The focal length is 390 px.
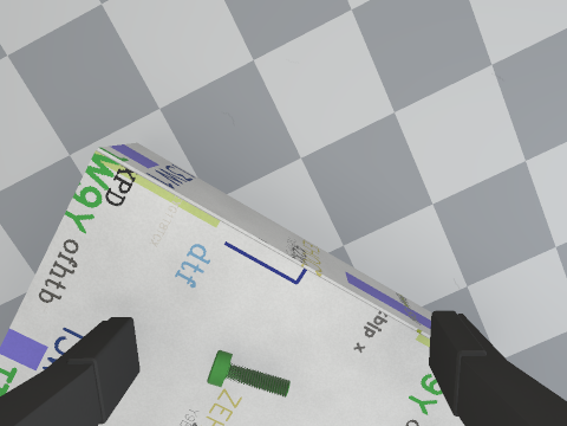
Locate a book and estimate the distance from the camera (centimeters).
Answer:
(214,301), 14.0 centimeters

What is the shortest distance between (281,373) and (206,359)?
0.028m

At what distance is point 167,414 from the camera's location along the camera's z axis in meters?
0.152

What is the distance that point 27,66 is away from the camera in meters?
0.156

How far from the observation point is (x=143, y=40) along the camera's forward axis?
15.1 centimetres

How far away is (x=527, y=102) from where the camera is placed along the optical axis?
14.8 cm

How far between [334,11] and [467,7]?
50mm

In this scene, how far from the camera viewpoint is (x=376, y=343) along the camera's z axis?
0.462 ft

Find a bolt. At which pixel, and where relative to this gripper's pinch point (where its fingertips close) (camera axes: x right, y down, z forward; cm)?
(245,375), offset (-1.4, 1.3, 0.4)

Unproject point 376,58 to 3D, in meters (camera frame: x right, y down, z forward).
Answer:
(0.036, -0.059, 0.148)

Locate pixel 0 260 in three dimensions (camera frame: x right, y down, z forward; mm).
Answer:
(-119, 20, 175)

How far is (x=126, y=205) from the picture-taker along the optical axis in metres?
0.134

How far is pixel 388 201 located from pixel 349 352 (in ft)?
0.202

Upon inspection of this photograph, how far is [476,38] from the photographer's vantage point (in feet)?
0.473

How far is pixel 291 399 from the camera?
0.148m

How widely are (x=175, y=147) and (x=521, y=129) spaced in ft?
0.456
